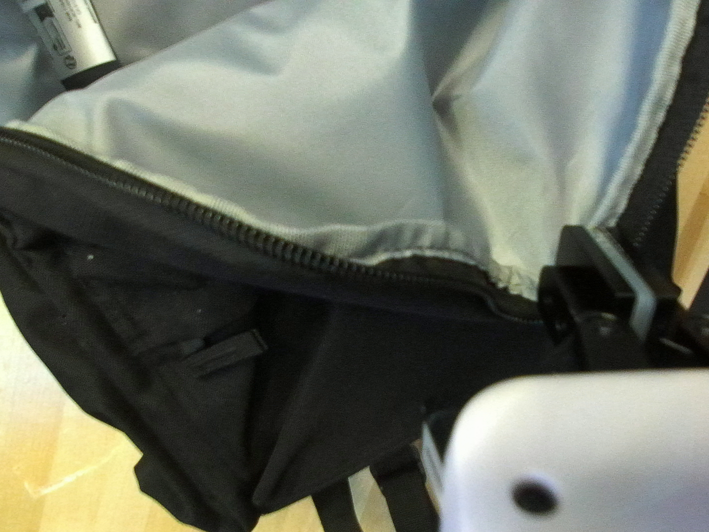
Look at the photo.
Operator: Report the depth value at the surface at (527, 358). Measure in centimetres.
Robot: approximately 20.6 centimetres
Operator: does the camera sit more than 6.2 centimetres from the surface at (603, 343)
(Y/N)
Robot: Y
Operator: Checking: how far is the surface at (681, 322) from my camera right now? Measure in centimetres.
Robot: approximately 11.8 centimetres
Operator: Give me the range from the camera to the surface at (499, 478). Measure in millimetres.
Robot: approximately 72 millimetres
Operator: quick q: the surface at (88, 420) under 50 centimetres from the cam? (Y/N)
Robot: Y
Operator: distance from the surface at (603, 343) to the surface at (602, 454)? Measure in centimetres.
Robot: approximately 4.5 centimetres
